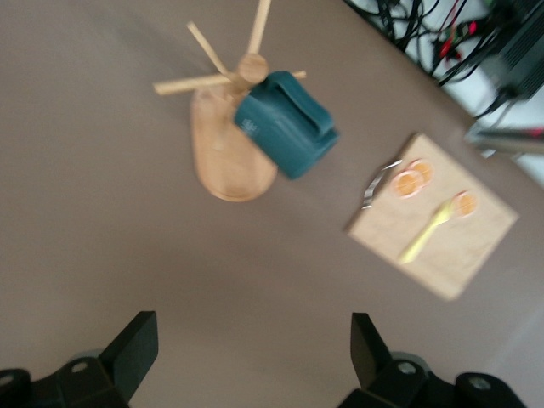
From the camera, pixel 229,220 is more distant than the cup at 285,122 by 27.3 cm.
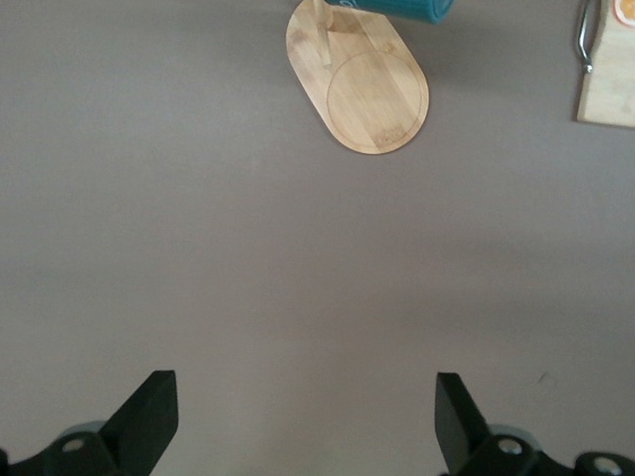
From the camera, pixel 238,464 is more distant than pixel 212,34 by 9.3 cm.
